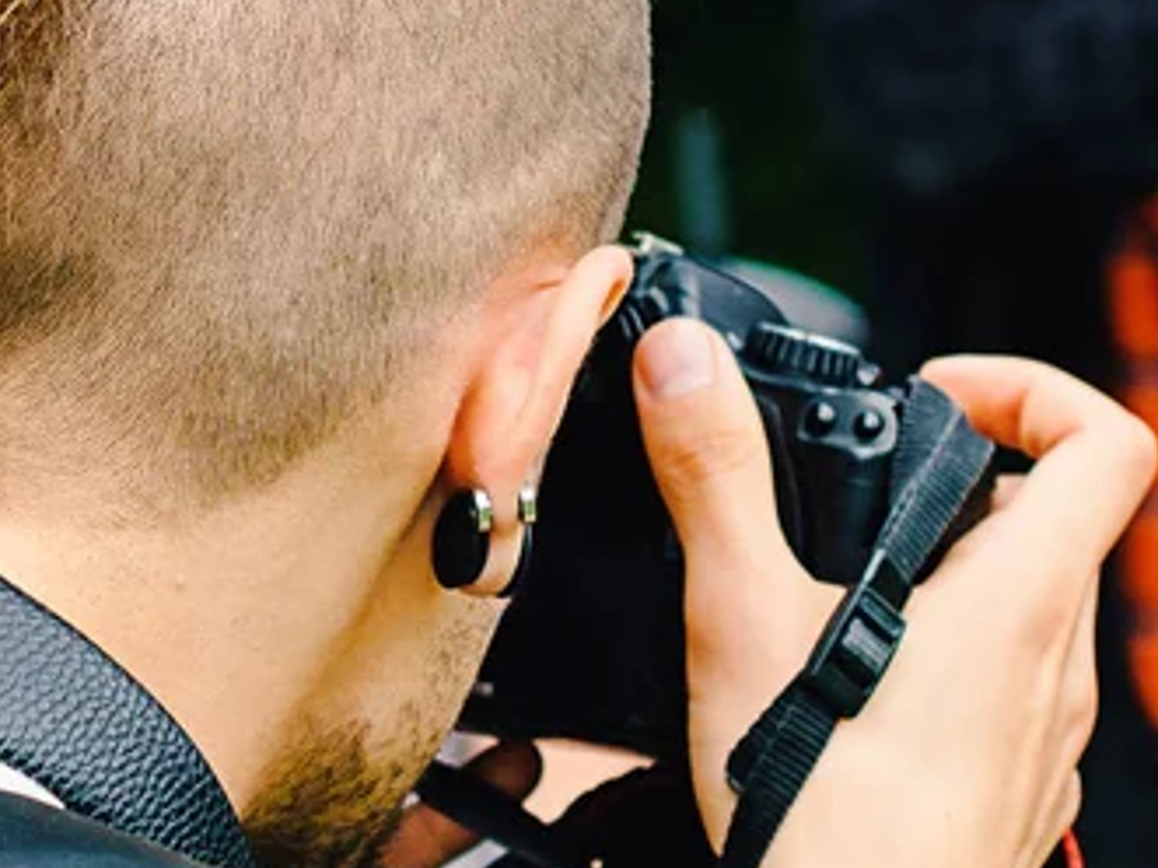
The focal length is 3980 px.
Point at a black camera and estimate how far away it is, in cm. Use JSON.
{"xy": [624, 526], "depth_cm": 75.4}
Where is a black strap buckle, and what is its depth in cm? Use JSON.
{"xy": [858, 642], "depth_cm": 71.4}
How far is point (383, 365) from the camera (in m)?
0.67
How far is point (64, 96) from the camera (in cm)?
65.2
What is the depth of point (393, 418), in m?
0.68
